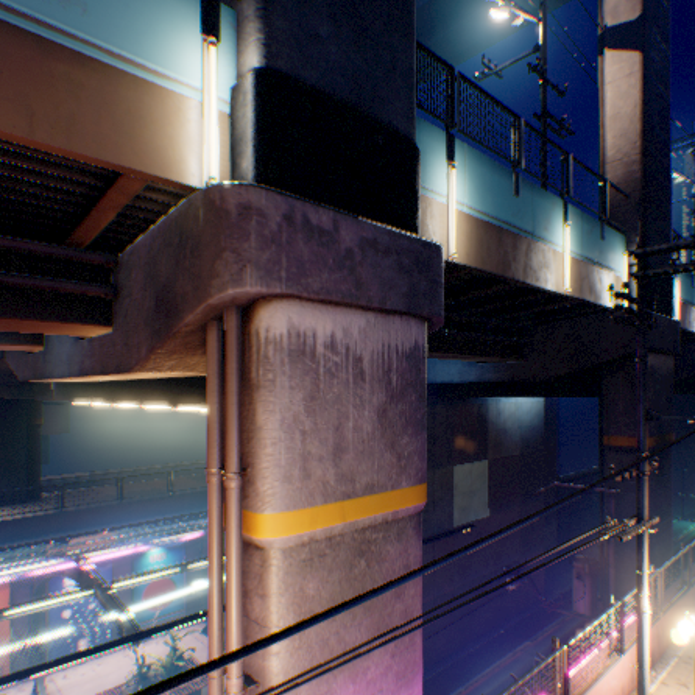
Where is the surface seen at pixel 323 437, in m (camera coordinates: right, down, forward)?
(-0.31, 1.28, 6.95)

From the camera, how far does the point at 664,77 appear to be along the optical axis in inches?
694

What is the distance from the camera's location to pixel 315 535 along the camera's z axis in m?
6.79

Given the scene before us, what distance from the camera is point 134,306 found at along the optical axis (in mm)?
8587

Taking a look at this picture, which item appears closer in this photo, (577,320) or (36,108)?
(36,108)

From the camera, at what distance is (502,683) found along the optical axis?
787 inches

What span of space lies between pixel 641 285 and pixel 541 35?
30.6ft

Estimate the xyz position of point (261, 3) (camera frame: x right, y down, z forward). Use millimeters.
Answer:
(-1060, -4403, 7086)

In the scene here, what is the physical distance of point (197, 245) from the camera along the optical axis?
269 inches

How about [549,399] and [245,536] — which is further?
[549,399]

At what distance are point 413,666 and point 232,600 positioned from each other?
141 inches

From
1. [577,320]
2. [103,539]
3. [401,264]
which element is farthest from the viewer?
[103,539]

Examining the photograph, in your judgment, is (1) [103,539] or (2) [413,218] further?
(1) [103,539]

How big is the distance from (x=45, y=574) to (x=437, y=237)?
66.8ft

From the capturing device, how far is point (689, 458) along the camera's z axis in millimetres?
51462

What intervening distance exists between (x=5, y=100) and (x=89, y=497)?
102 feet

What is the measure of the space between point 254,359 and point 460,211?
19.8ft

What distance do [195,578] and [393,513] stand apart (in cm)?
2386

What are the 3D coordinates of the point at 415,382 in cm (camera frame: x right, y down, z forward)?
(116, 62, 823)

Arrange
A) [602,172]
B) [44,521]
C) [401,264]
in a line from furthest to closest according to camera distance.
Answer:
[44,521]
[602,172]
[401,264]

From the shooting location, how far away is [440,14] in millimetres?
23950

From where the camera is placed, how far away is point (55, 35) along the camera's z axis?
19.9 feet

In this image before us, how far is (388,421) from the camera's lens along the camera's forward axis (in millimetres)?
7777
